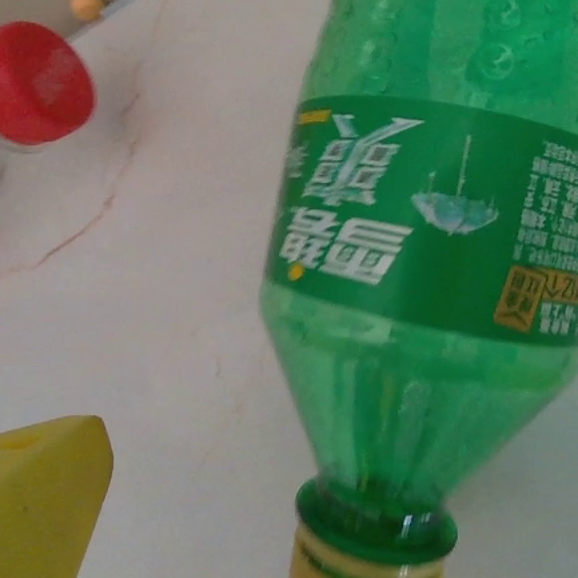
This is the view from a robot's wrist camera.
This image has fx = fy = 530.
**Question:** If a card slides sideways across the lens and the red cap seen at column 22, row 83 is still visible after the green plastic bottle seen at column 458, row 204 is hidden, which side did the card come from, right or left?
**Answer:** Right.

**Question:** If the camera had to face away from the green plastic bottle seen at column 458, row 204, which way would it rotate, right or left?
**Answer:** Left.

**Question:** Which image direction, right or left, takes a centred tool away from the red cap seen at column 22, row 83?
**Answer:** Right.

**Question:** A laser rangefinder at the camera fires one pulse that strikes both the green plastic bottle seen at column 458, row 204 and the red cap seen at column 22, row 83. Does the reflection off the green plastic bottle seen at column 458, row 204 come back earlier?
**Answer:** Yes.

